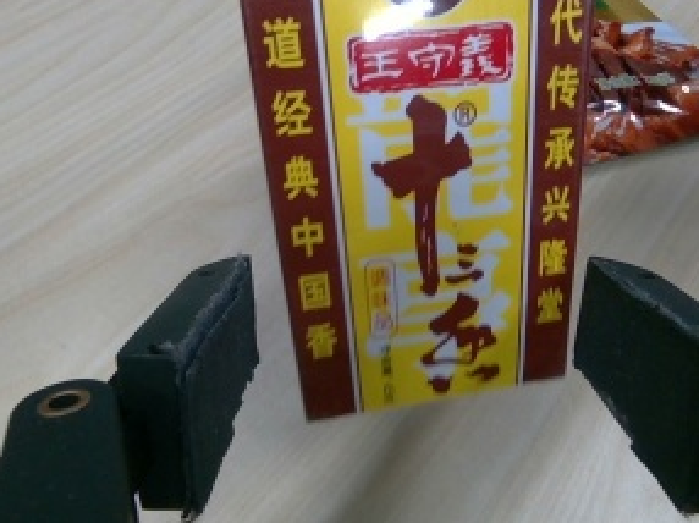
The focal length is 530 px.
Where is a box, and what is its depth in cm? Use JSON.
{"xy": [416, 62], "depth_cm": 10.0}
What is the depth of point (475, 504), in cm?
15.1
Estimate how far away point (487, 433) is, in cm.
16.2
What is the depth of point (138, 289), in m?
0.187
